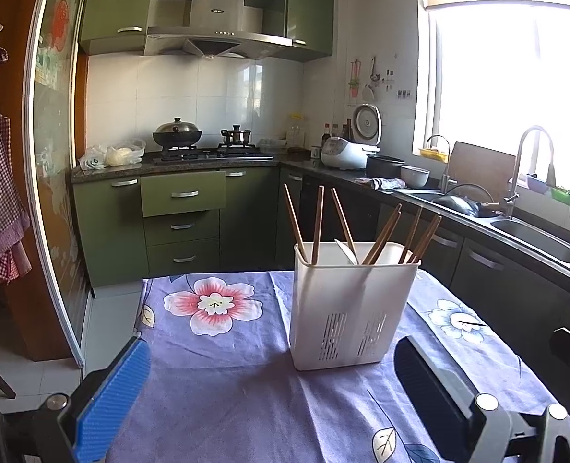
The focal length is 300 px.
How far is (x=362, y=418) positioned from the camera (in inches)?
11.10

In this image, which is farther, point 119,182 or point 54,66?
point 119,182

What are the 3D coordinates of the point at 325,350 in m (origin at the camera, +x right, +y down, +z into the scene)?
(0.051, 0.148, 0.345)

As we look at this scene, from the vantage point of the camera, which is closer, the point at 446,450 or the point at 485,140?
the point at 446,450

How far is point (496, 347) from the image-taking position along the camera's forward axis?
394 mm

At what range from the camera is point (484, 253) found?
2.477 feet

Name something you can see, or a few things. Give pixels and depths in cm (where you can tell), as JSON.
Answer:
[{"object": "white slotted holder", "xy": [350, 308], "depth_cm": 32.4}, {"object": "window", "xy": [553, 107]}]

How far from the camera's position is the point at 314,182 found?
5.099 feet

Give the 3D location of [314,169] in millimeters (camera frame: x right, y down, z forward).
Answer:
(167, -344, 1611)

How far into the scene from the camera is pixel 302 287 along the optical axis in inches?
12.28

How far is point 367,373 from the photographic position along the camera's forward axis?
0.354m

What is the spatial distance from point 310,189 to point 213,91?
1180 mm

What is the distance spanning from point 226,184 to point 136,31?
3.796 ft

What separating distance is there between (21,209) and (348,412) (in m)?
1.201

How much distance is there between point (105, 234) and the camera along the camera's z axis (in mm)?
1496

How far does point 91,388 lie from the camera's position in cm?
6.4

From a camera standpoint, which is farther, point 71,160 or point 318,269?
point 71,160

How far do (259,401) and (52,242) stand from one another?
1201 millimetres
